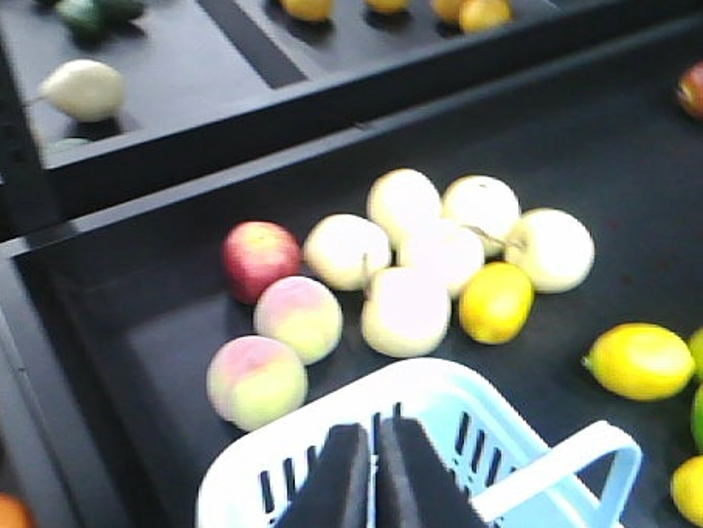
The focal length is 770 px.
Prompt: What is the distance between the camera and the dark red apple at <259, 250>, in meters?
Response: 0.71 meters

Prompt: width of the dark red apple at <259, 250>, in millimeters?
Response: 74 millimeters

